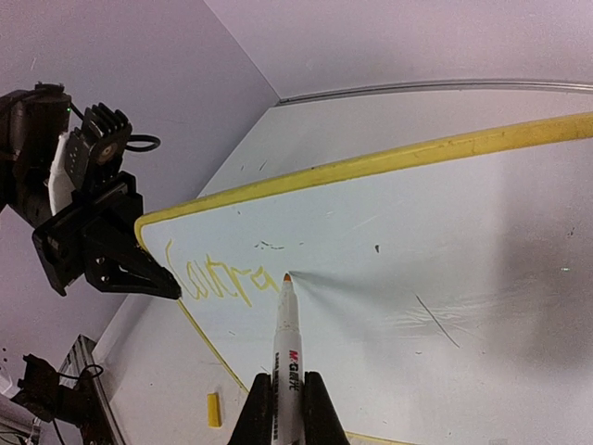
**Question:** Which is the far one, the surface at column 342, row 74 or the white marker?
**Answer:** the surface at column 342, row 74

